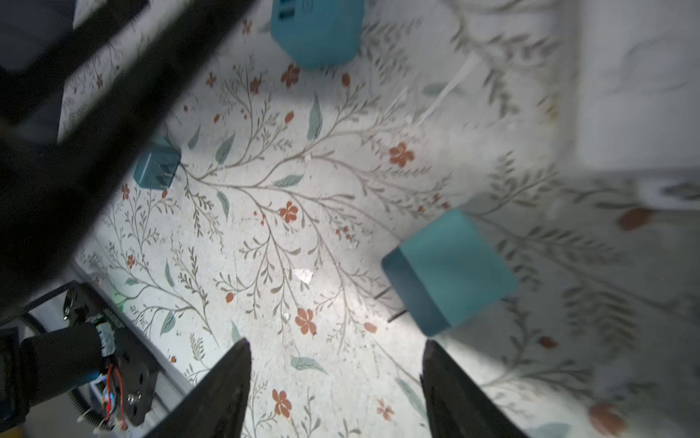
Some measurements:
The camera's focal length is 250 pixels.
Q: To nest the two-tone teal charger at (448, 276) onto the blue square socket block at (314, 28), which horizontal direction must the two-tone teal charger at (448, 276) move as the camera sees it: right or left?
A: Left.
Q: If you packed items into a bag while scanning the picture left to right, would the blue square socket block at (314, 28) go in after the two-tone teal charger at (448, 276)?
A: No.
